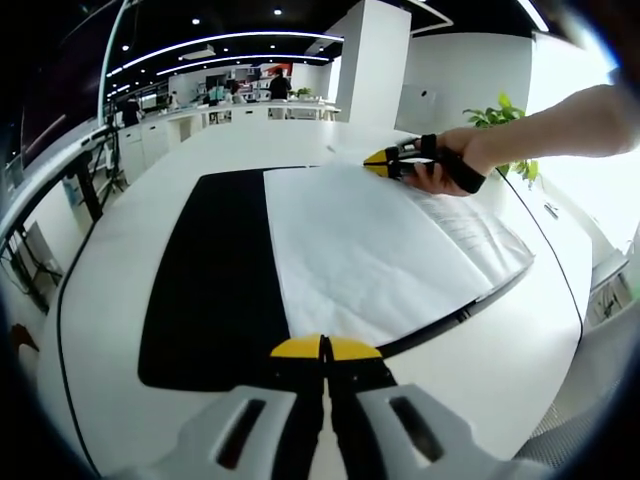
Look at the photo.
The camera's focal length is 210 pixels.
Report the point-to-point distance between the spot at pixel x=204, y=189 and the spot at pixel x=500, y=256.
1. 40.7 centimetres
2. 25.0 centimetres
1

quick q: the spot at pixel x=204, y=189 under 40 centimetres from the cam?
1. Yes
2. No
1

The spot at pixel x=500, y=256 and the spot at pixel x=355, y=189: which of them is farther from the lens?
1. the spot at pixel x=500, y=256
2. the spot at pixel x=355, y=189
2

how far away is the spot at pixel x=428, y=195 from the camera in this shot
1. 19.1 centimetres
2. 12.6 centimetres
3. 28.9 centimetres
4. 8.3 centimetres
3

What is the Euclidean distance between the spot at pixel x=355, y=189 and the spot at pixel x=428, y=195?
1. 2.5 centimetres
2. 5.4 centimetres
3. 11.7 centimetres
3

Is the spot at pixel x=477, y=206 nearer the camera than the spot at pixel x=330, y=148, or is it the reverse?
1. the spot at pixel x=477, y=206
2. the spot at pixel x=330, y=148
1

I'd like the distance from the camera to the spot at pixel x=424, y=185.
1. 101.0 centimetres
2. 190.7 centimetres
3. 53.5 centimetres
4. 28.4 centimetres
4

